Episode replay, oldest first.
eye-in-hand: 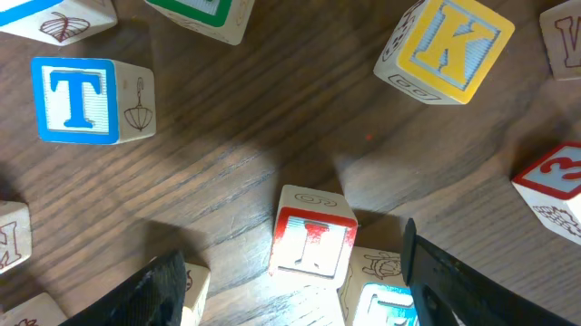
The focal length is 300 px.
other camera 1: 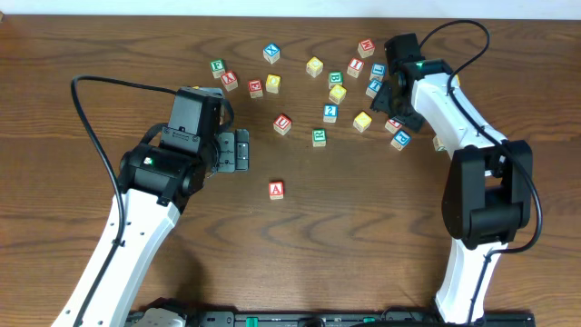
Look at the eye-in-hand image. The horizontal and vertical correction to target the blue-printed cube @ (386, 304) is 4.0 centimetres to the right and 2.9 centimetres down.
